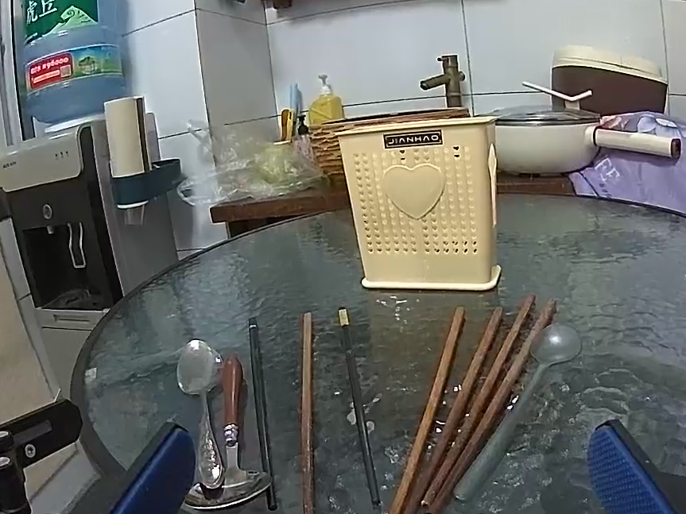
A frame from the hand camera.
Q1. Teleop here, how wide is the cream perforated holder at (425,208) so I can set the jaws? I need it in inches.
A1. 5.2 inches

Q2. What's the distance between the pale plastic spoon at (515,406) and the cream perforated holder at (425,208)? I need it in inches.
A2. 8.5 inches

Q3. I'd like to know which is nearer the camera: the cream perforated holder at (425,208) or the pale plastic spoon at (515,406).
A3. the pale plastic spoon

